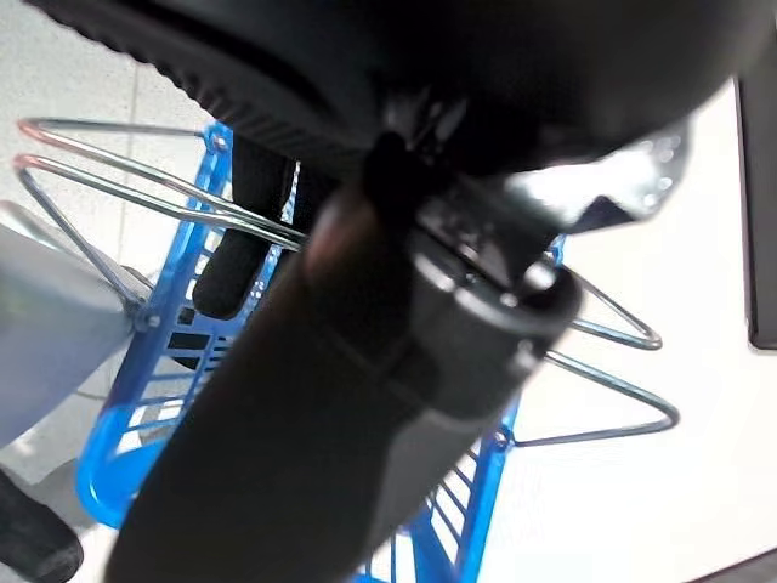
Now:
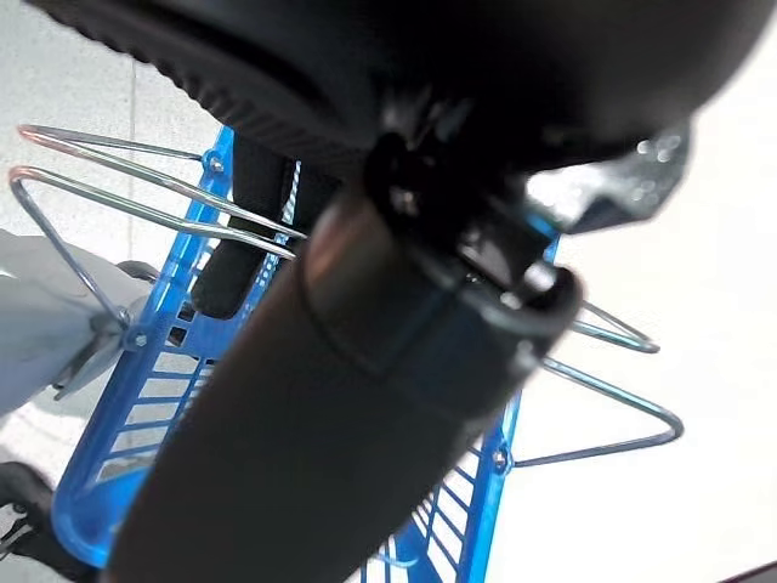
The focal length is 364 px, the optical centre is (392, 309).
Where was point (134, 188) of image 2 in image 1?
[127, 183]
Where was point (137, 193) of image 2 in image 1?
[131, 188]
